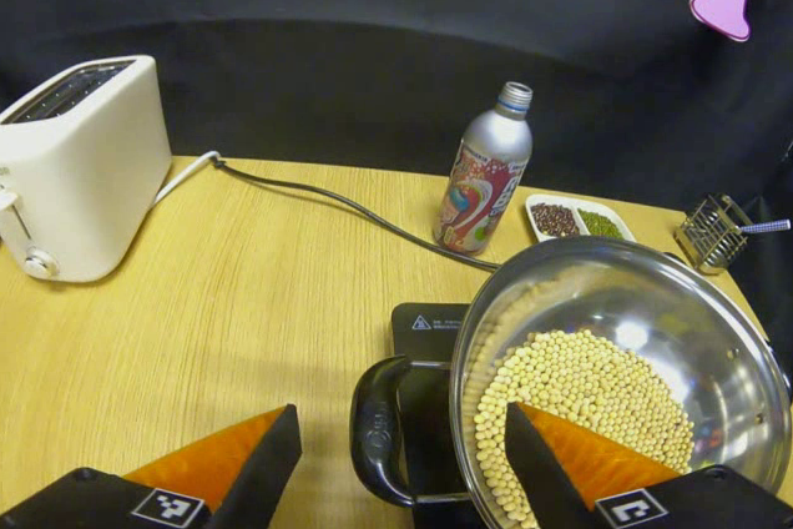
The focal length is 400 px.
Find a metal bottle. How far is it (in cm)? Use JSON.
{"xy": [488, 169], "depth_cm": 31.1}
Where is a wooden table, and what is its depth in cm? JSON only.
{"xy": [178, 328], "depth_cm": 26.1}
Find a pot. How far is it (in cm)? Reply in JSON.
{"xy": [716, 342], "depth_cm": 23.4}
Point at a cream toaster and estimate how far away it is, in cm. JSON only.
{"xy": [74, 169], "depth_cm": 19.8}
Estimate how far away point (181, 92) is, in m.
0.413
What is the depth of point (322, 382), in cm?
25.9
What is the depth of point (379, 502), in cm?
19.9
